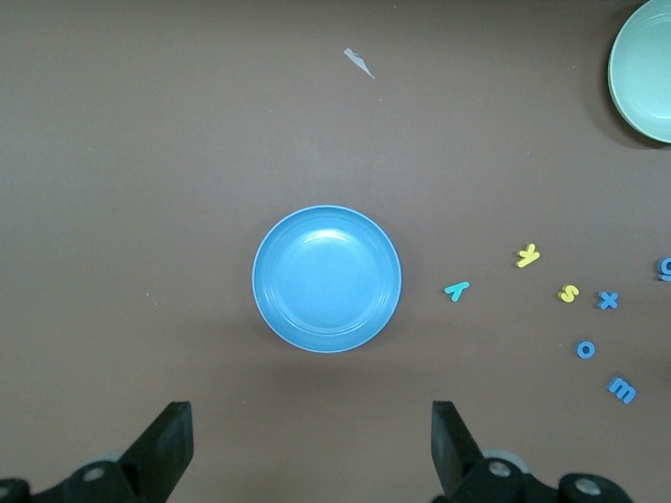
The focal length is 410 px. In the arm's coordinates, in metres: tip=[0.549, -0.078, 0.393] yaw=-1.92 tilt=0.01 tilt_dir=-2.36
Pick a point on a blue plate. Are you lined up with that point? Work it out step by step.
Blue plate: pixel (327, 266)
Going straight down, the gripper lands at: (329, 275)
Gap right in the image ~ -0.003 m
Gap up in the image ~ 0.013 m
Image right, in the arm's axes = (cos(yaw), sin(yaw)) = (cos(-1.92), sin(-1.92)) = (-0.342, -0.940)
Image up, in the arm's axes = (-sin(yaw), cos(yaw)) = (0.940, -0.342)
Move = gap right * image right + gap up * image up = -0.003 * (-0.342, -0.940) + 0.013 * (0.940, -0.342) = (0.013, -0.002) m
Goal = tip + move = (0.549, -0.078) + (0.013, -0.002) = (0.562, -0.080) m
Distance to move = sqrt(0.013**2 + (-0.002)**2) = 0.013 m
Lined up (within 0.02 m)? 0.013 < 0.02, so yes
